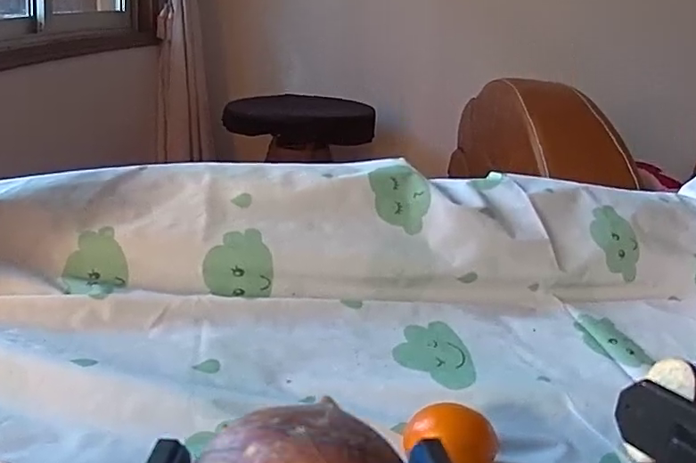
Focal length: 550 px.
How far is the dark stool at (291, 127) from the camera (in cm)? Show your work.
True size ~ 55.8 cm
Edges: (225, 127), (374, 127)
Apparent size = 374 - 225 = 149 px
Distance from the camera = focal length * true size / apparent size = 550 * 55.8 / 149 = 206.0 cm
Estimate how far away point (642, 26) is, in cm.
183.2
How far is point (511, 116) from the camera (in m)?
1.349
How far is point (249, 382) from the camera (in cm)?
26.5
